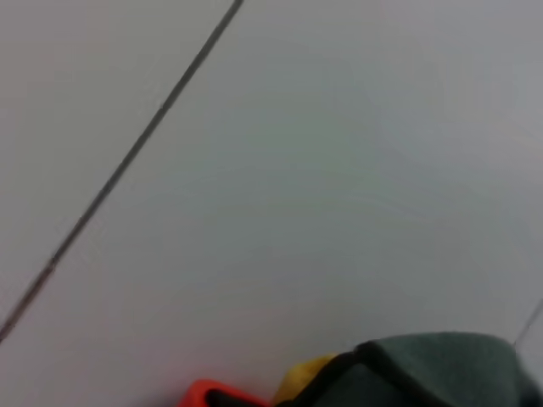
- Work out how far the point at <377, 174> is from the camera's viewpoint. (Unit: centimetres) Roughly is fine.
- ~38 centimetres
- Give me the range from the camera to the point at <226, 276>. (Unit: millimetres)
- ~360 millimetres
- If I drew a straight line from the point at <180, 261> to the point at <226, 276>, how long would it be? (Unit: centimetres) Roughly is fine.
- ~3 centimetres
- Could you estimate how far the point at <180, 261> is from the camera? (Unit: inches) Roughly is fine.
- ~14 inches
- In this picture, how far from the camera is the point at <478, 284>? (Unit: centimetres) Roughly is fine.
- ~42 centimetres
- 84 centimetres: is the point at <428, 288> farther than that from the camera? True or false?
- false
